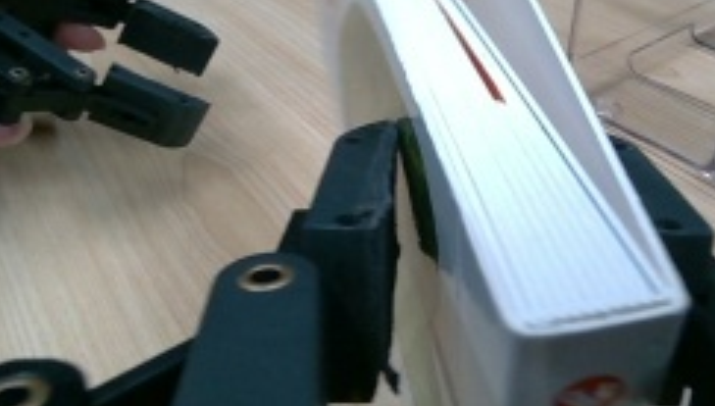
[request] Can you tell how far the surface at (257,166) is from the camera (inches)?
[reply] approximately 11.2 in
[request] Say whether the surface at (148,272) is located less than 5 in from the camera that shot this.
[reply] no
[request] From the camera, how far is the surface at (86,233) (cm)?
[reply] approximately 26.1 cm
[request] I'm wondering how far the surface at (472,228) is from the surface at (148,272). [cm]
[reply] approximately 19.0 cm
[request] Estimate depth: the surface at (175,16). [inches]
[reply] approximately 11.8 in
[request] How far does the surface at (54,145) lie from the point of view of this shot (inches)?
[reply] approximately 12.1 in
